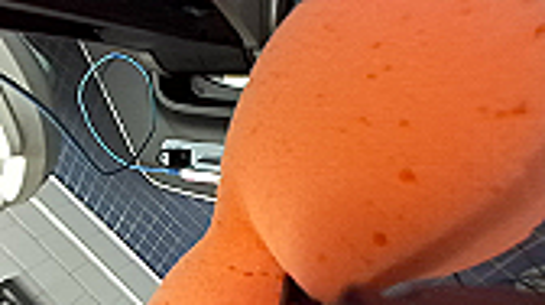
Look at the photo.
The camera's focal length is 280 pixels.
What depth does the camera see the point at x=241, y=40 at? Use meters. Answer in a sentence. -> The camera sees the point at x=241, y=40 at a depth of 0.285 meters.
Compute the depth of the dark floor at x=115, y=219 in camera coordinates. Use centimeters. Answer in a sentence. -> The dark floor at x=115, y=219 sits 97.9 centimeters from the camera.
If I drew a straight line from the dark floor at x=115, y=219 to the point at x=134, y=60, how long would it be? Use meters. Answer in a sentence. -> As the crow flies, the dark floor at x=115, y=219 to the point at x=134, y=60 is 0.726 meters.
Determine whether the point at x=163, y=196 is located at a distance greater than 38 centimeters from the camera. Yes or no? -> yes
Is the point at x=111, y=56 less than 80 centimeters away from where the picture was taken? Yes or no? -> yes
